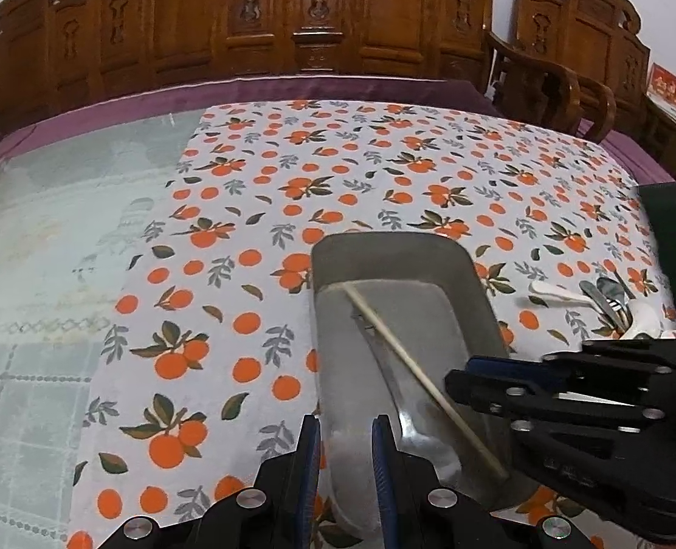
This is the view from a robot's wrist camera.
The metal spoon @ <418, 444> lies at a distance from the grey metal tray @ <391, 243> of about 152 millimetres.
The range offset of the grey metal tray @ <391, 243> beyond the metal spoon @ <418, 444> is 70 millimetres.
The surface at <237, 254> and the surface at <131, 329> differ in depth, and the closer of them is the surface at <131, 329>.
